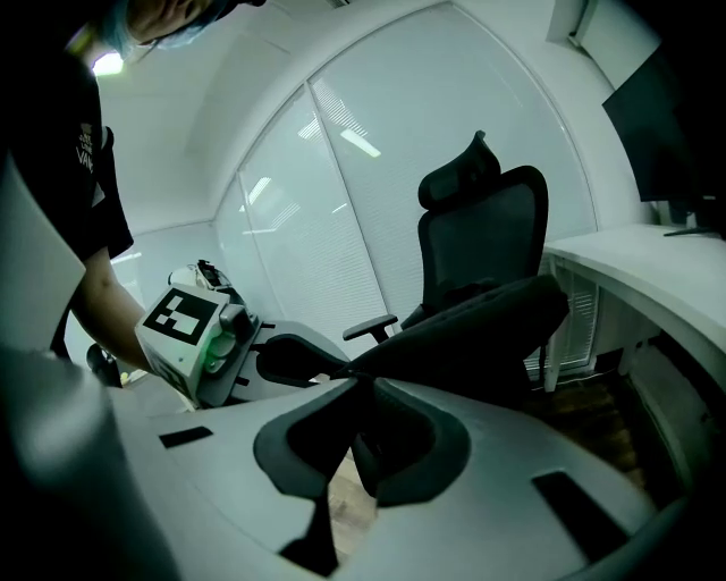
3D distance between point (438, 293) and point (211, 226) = 3.04 meters
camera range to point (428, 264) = 0.71 meters
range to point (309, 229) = 1.17 meters
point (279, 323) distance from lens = 0.18 meters
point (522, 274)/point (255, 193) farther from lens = Point (255, 193)
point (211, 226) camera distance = 1.96 meters
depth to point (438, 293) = 0.66 meters
